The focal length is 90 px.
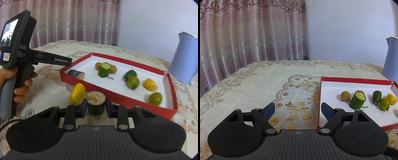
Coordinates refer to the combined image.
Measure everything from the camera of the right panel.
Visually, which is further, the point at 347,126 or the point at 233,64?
the point at 233,64

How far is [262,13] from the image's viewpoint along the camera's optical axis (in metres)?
0.690

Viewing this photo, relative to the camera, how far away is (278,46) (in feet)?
2.941

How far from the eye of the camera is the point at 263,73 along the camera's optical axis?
17.35 inches

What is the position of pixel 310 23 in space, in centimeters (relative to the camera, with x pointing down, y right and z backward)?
(-80.1, 16.1, -106.4)

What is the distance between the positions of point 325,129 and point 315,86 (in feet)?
0.806

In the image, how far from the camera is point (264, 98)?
0.860ft

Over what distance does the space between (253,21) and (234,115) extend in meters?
0.838

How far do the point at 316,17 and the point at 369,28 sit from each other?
2.274 feet

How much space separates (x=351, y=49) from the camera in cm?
95.7

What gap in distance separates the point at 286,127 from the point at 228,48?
0.718 metres

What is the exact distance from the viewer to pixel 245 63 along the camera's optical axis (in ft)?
2.431

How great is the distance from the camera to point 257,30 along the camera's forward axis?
68.9 centimetres

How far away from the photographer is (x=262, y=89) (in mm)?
309

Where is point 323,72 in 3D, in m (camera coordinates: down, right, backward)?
(-0.038, 0.107, -0.394)

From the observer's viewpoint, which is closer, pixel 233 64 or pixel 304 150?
pixel 304 150

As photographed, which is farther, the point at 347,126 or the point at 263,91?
the point at 263,91
